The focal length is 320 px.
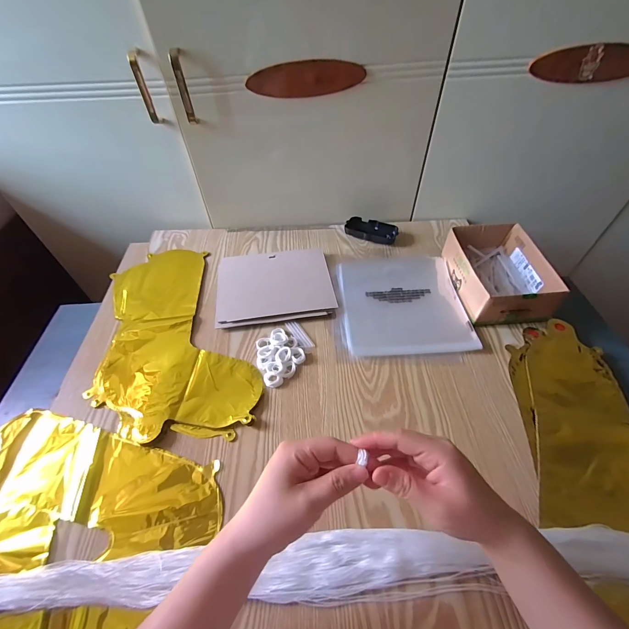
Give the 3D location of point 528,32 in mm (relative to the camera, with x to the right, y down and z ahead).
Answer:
(440, -580, 682)

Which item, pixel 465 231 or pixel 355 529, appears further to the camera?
pixel 465 231

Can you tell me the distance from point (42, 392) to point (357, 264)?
1.967ft

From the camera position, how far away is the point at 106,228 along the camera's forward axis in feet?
2.55

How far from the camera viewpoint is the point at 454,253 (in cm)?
58.6

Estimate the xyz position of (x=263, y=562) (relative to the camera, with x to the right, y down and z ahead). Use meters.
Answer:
(-0.041, 0.195, 0.241)

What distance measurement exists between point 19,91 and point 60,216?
0.25 meters

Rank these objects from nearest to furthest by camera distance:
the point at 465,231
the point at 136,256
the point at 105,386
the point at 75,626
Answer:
the point at 75,626 < the point at 105,386 < the point at 465,231 < the point at 136,256

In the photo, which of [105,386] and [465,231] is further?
[465,231]

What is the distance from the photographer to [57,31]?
0.65 meters

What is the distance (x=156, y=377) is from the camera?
48.0cm

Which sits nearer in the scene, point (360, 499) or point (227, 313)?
point (360, 499)

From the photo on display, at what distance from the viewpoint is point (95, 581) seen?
304 millimetres

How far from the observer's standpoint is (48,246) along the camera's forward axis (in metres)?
0.83

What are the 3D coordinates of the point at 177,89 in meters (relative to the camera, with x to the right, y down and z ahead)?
(-0.227, -0.371, 0.525)

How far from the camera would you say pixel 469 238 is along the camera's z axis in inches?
24.03

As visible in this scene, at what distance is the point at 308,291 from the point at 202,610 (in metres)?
0.45

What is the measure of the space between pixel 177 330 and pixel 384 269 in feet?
1.31

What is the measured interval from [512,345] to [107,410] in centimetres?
63.4

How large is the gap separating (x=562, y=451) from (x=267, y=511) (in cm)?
39.3

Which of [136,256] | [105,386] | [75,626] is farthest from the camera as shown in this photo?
[136,256]

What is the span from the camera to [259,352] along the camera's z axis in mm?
501

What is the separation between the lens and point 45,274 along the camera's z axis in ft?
3.16
